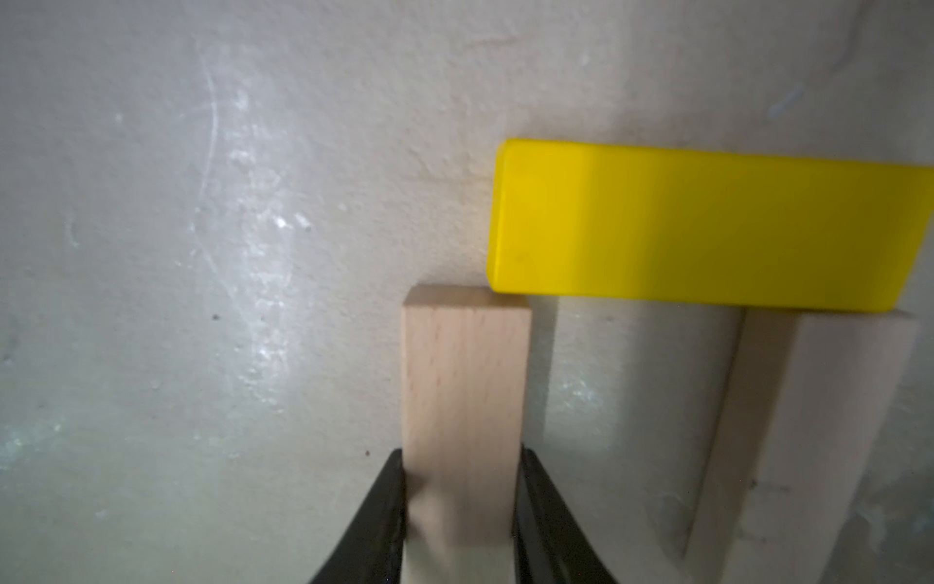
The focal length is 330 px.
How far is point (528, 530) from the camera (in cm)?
7.7
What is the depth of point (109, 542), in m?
0.105
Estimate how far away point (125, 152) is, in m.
0.076
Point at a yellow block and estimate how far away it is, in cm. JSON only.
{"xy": [708, 228], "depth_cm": 7.0}
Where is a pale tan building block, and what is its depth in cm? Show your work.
Pixel: (465, 375)
Opposite edges: (402, 434), (521, 434)
Apparent size = 521 - 402 = 119 px
True size ≈ 2.9 cm
Depth = focal length × true size / apparent size = 330 × 2.9 / 119 = 8.0 cm
